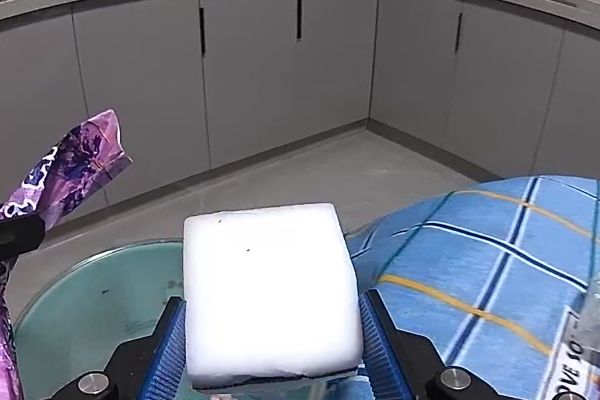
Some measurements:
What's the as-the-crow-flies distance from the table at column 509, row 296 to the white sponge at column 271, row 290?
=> 21.0 cm.
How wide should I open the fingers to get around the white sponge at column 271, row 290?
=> 5.1 cm.
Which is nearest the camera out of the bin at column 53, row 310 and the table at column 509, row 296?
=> The table.
